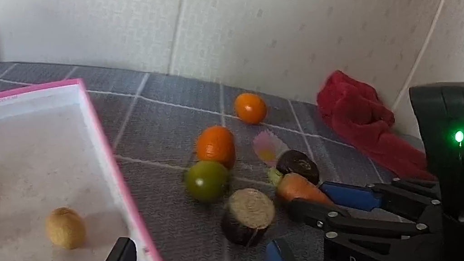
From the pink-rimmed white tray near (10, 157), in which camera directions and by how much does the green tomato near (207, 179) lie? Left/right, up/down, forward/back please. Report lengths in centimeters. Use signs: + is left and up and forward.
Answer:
[-17.5, -1.8, -0.3]
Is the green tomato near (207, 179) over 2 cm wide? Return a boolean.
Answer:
true
